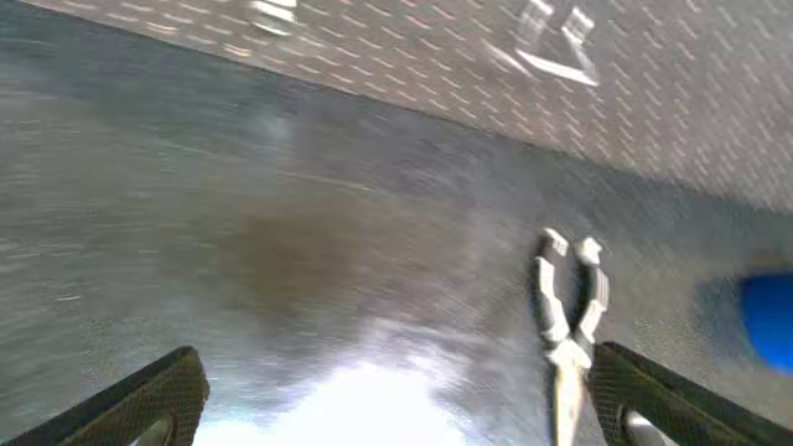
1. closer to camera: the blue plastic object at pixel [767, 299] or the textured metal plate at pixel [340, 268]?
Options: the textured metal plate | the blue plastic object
the textured metal plate
